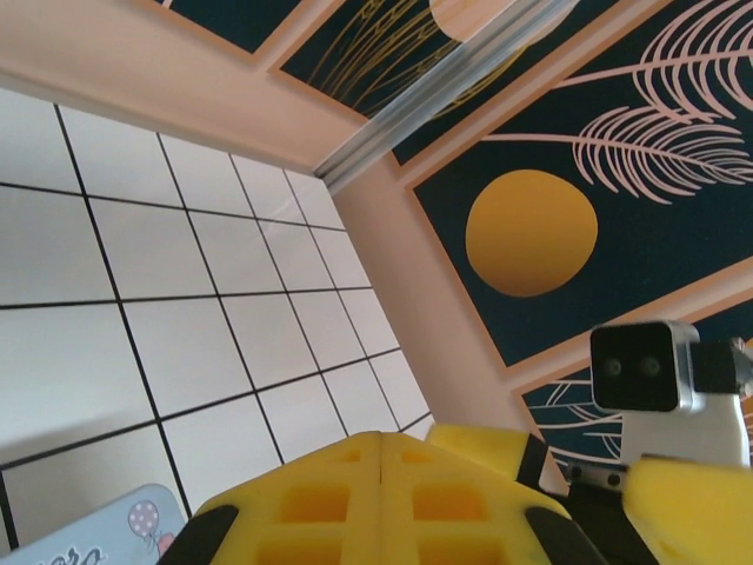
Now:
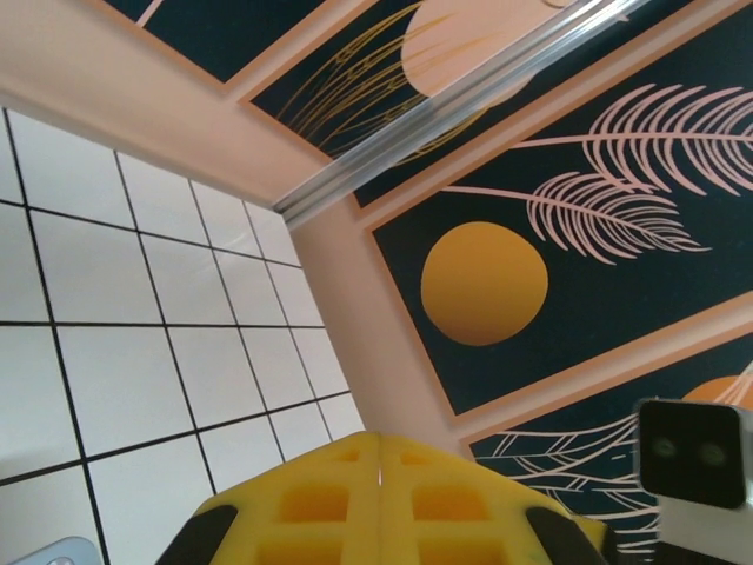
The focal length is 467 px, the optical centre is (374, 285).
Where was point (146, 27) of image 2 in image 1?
[172, 7]
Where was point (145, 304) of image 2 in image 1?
[198, 277]
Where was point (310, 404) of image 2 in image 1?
[361, 362]
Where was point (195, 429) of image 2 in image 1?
[254, 389]
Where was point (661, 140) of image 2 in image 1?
[724, 61]
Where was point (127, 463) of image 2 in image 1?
[195, 421]
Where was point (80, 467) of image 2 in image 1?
[155, 426]
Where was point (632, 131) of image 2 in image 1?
[689, 54]
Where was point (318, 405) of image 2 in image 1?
[369, 363]
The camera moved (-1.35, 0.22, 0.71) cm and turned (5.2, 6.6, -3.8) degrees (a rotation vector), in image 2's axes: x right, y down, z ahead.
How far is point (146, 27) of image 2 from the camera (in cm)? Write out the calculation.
Same point in image 1: (172, 7)
Lens distortion: small
Corrected for the turn = (172, 7) rotated by (-5.2, -6.6, 3.8) degrees = (135, 34)
Parallax in x = 135 − 146 = -11 px
Pixels from centre = 135 − 374 = -239 px
Depth = (focal length × move right − pixels from centre × move ahead) ÷ parallax = (467 × (-1.35) − (-239) × 0.71) ÷ (-11) = (-630.45 − (-169.69)) ÷ (-11) = -460.76 ÷ (-11) = 41.9 cm
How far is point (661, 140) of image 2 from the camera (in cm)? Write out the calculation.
Same point in image 1: (724, 61)
Lens distortion: small
Corrected for the turn = (724, 61) rotated by (-5.2, -6.6, 3.8) degrees = (647, 144)
Parallax in x = 647 − 661 = -14 px
Pixels from centre = 647 − 374 = 273 px
Depth = (focal length × move right − pixels from centre × move ahead) ÷ parallax = (467 × (-1.35) − 273 × 0.71) ÷ (-14) = (-630.45 − 193.83) ÷ (-14) = -824.28 ÷ (-14) = 58.9 cm
